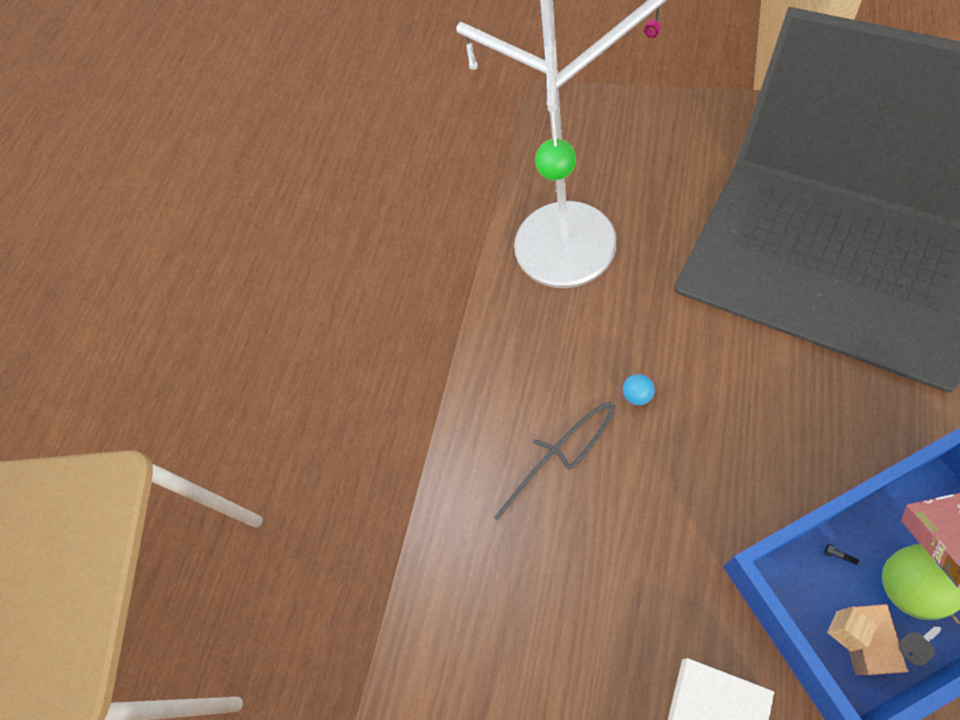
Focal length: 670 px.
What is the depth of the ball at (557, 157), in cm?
67.0
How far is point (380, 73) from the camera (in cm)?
214.4
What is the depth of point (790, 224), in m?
0.941
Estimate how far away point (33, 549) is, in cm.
111.2
